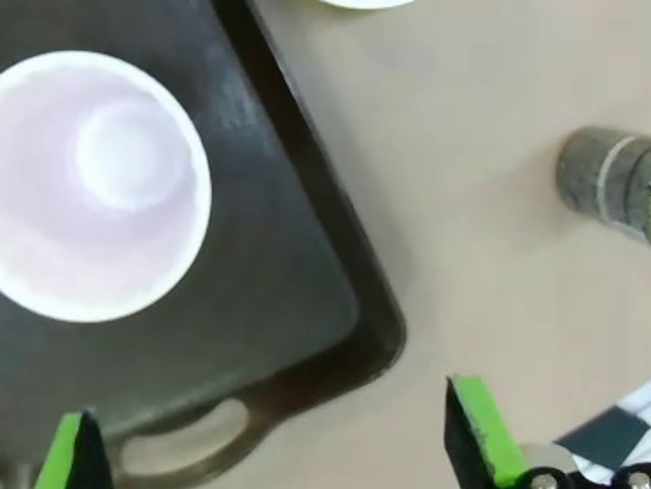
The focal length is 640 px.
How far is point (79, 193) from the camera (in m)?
0.324
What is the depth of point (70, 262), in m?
0.264
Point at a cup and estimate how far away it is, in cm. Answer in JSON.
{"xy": [77, 163], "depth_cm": 32.6}
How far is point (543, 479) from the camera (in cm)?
9.4
